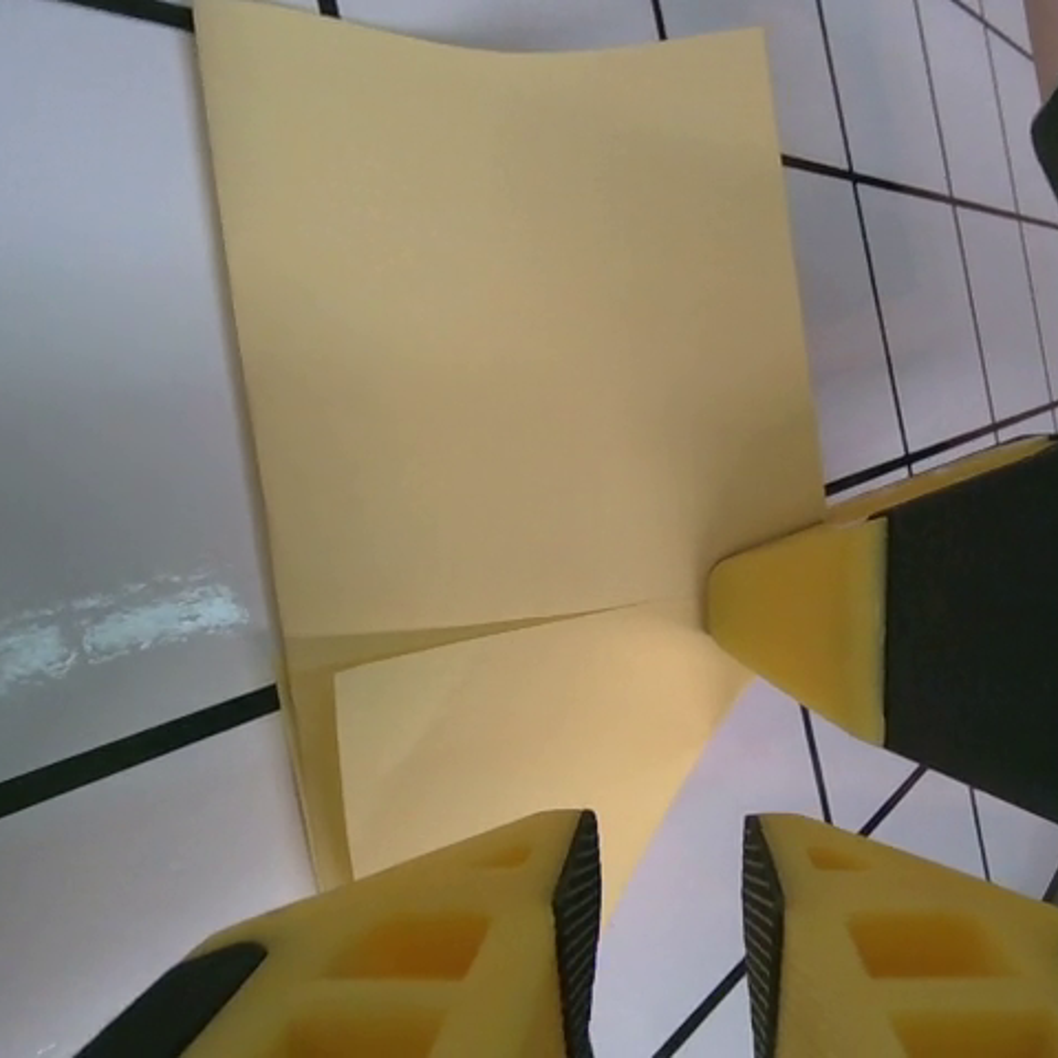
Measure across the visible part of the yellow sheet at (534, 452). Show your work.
Actual size ~ 14.1 cm
Edges: (481, 54), (581, 797)
Apparent size = sqrt((581 - 481)**2 + (797 - 54)**2) = 750 px
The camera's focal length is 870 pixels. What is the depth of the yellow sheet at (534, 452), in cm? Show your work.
Depth = focal length * actual size / apparent size = 870 * 14.1 / 750 = 16.4 cm
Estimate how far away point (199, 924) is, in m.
0.116
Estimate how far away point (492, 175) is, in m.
0.160
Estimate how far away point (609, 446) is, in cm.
16.9
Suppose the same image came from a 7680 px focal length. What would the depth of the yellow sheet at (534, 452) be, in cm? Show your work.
Depth = focal length * actual size / apparent size = 7680 * 14.1 / 750 = 144.4 cm
